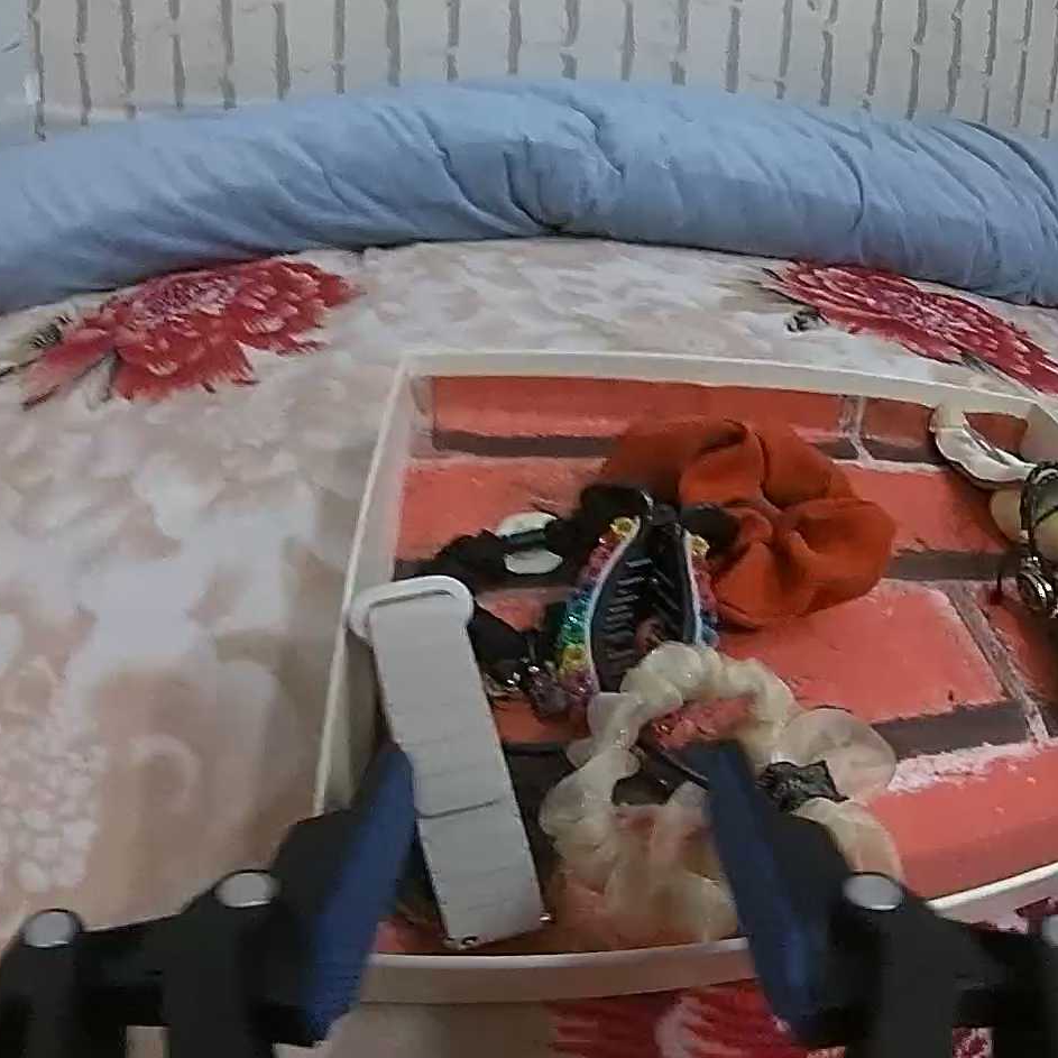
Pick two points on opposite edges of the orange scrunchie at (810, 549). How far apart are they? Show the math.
Physical span ≈ 7.8 cm
Edges: (663, 422), (842, 602)
Span in pixels = √((842 − 663)² + (602 − 422)²) = 254 px
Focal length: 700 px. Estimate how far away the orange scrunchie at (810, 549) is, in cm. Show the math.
Distance = focal length × physical span / span in pixels = 700 × 7.8 / 254 = 21.5 cm
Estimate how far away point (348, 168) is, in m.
0.487
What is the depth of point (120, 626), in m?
0.194
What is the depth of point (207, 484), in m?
0.258
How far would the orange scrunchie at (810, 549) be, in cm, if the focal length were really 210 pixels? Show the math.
Distance = focal length × physical span / span in pixels = 210 × 7.8 / 254 = 6.4 cm
